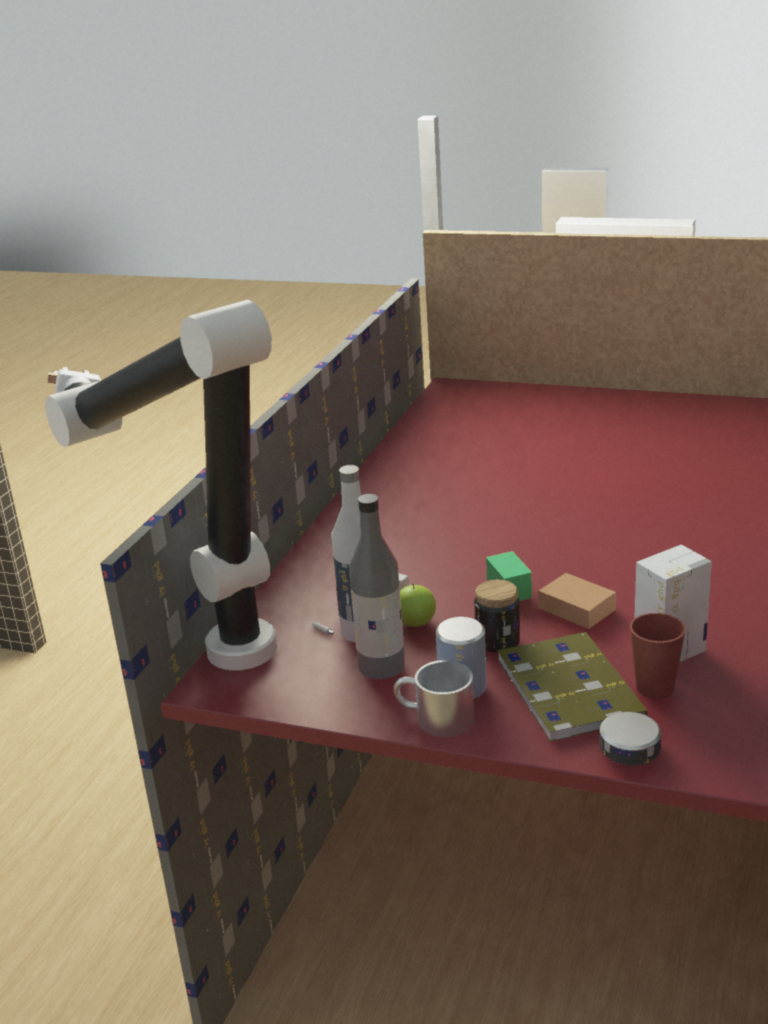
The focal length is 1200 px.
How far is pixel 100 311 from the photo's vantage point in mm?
6531

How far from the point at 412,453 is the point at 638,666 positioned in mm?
989

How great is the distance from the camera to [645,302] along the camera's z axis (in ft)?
9.167

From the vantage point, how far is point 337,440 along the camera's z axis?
8.434 ft

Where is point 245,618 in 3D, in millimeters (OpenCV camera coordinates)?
(-223, 171, 1931)

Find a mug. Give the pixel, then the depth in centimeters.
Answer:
[441,707], 173.3 centimeters

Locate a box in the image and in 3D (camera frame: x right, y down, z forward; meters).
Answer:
(677,592), at (0.445, 0.122, 1.818)

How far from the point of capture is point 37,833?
2.820 metres

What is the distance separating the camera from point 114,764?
9.940ft

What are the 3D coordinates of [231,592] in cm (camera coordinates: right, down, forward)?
(-24.1, 12.7, 189.3)

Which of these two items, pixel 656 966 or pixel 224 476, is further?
pixel 656 966

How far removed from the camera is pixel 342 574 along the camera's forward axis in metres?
1.945

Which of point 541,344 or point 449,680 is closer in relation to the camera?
point 449,680

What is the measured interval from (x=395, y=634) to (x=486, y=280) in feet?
4.242

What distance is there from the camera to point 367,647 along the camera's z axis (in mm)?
1878

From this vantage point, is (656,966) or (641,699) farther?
(656,966)

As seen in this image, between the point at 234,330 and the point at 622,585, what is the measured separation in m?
0.863

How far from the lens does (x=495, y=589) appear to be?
1924 millimetres

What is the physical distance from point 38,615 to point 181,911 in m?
1.608
